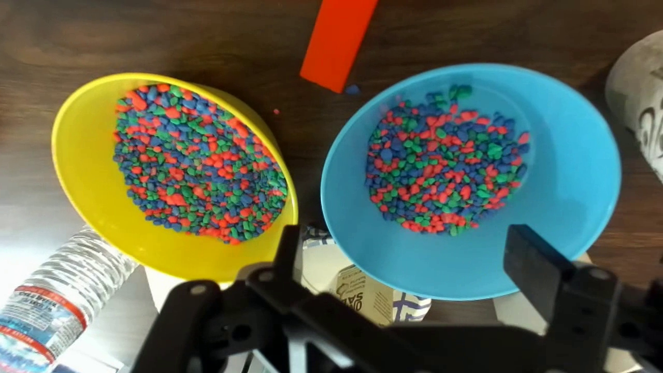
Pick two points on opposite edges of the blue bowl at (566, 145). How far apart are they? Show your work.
Physical size ≈ 16.8 cm
Opposite edges: (321, 201), (619, 162)
Size in the image = sqrt((619 - 321)^2 + (201 - 162)^2) = 301 px
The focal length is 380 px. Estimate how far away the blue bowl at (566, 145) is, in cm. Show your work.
Distance = focal length * physical size / size in the image = 380 * 16.8 / 301 = 21.2 cm
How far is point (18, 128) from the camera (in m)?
0.34
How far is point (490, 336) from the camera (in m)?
0.09
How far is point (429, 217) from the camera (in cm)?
30.3
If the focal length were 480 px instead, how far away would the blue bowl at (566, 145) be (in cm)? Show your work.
Distance = focal length * physical size / size in the image = 480 * 16.8 / 301 = 26.8 cm
